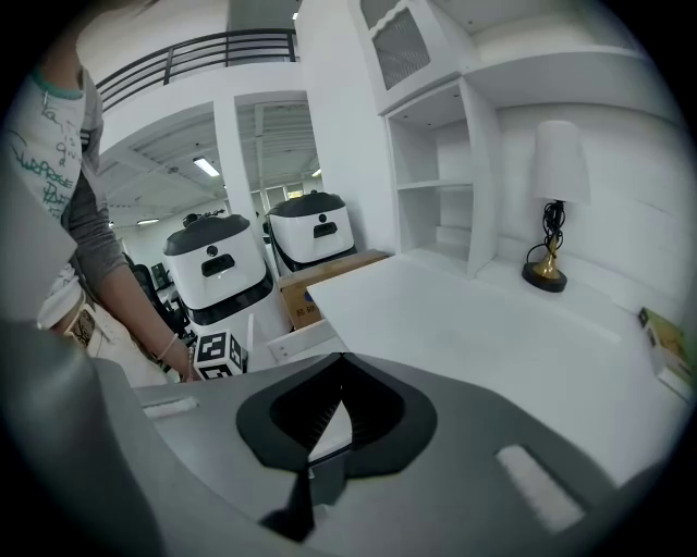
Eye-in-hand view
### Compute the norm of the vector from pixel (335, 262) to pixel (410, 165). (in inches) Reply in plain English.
They're about 23.3 inches apart.

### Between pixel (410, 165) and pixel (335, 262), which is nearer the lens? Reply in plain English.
pixel (410, 165)

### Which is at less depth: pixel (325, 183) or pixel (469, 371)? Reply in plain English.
pixel (469, 371)

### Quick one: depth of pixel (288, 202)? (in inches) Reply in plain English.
About 37.5 inches.

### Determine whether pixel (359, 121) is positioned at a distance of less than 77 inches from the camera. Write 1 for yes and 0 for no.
1

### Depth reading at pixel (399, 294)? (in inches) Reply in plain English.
Depth: 15.3 inches.

